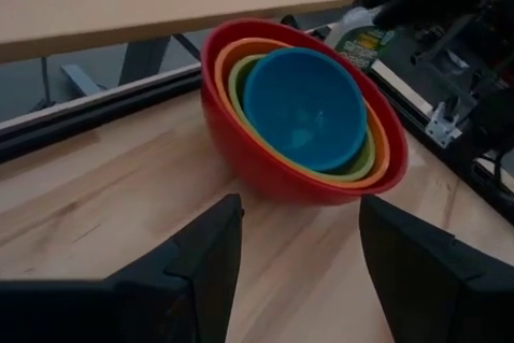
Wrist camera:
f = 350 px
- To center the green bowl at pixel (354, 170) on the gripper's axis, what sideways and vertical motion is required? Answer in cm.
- Shift 7.6 cm to the right and 9.7 cm down.
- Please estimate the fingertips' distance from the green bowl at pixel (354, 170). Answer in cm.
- I estimate 29.2 cm.
